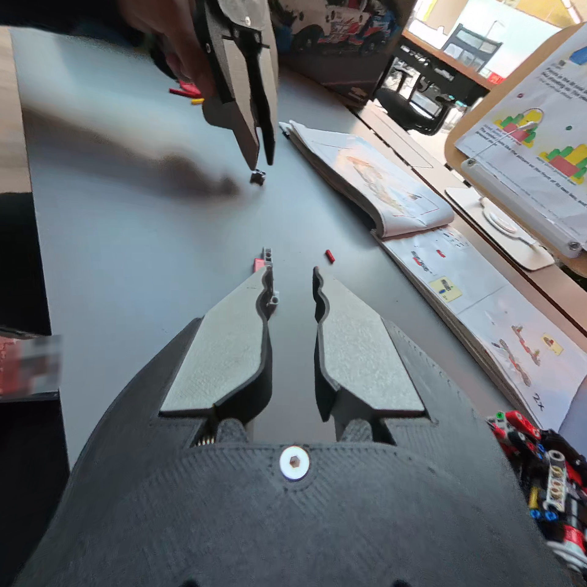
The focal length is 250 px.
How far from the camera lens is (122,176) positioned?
0.226m

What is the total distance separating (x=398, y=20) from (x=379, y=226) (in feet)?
1.907

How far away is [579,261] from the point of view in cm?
35.6

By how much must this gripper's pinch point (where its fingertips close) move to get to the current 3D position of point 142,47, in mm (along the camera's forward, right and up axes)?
(237, -239, 376)

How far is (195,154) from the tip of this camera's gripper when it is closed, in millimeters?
226

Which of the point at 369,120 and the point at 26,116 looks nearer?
the point at 26,116

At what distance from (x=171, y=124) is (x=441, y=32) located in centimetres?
557.9

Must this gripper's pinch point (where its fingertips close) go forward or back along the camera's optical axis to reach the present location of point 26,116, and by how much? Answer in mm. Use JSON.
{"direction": "forward", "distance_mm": 73}

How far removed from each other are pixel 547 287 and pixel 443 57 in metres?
1.748

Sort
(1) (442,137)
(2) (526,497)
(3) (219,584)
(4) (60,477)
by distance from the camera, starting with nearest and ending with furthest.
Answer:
(3) (219,584), (4) (60,477), (2) (526,497), (1) (442,137)

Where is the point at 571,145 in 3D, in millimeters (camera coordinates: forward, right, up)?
(360, 406, 216)

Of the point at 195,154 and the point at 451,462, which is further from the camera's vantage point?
the point at 195,154

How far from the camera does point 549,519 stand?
13.9 cm

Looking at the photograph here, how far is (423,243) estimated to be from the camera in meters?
0.342

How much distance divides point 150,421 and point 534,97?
0.616 metres

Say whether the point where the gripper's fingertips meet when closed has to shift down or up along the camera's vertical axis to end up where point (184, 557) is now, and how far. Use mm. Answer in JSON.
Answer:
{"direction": "down", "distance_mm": 55}

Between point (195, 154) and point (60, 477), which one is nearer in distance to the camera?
point (60, 477)

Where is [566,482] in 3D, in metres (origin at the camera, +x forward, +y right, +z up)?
(0.163, 0.180, -0.125)

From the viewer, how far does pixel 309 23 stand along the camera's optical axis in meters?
0.555

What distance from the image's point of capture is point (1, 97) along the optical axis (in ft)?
3.777

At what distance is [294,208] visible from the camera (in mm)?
292

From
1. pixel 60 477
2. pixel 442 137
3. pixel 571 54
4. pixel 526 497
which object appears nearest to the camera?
pixel 60 477

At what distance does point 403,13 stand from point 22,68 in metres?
0.700

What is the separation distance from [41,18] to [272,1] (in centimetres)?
53.8

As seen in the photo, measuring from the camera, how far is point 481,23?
157.39 inches

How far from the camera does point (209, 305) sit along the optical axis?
0.184m

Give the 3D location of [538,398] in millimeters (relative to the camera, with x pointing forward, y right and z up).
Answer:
(241, 239, -103)
